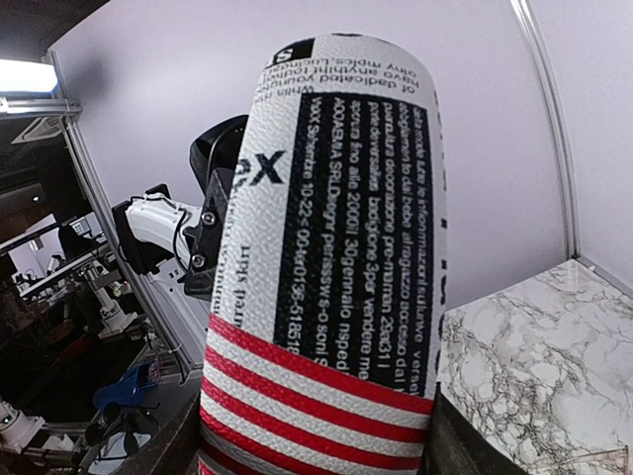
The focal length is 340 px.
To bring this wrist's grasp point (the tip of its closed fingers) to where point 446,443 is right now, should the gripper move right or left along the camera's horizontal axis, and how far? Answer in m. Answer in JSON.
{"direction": "right", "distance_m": 0.033}

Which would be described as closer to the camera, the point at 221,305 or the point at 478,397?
the point at 221,305

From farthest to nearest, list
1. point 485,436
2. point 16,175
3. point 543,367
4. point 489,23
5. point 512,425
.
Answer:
point 16,175
point 489,23
point 543,367
point 512,425
point 485,436

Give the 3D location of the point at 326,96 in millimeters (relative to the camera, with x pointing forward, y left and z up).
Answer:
(79, -5, 34)

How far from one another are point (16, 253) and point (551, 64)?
4.37 meters

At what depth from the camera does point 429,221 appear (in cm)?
7.7

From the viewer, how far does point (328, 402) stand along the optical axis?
0.07 meters

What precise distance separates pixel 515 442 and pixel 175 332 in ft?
2.51

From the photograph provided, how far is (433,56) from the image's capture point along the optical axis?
583 mm

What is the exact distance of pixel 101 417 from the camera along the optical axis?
0.69 meters

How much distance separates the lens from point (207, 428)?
73 millimetres

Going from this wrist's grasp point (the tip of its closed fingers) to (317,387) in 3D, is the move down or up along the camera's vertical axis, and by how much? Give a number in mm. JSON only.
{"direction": "up", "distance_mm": 20}

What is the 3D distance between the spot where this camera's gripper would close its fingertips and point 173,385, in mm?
822

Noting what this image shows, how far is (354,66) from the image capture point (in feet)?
0.27

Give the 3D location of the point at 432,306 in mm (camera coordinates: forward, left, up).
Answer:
(74, -29, -16)

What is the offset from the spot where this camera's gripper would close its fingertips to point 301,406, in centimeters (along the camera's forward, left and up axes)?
(-2.7, 0.3, 1.5)

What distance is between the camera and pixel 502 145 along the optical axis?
0.63 m

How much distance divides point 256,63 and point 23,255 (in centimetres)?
388.6

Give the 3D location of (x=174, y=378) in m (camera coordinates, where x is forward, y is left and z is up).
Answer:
(0.797, 0.351, -0.376)

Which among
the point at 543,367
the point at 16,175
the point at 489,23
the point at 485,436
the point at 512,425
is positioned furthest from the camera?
the point at 16,175

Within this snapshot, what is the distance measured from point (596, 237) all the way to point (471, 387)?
1.490 feet

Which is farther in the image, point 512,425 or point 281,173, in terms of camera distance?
point 512,425

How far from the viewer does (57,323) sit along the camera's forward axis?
275.4cm

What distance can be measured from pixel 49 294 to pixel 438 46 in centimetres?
409.6

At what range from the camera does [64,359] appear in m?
2.29

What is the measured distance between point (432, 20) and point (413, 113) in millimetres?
657
